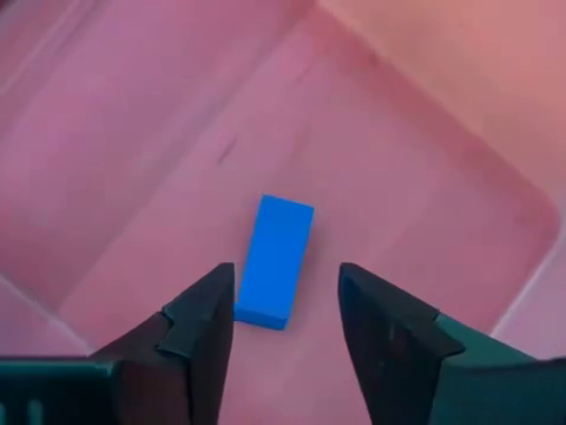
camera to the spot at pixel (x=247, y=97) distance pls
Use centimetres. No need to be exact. 16cm
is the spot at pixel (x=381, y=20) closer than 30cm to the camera yep
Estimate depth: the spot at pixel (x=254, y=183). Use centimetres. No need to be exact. 15cm
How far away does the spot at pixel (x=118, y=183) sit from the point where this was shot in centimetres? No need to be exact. 15cm
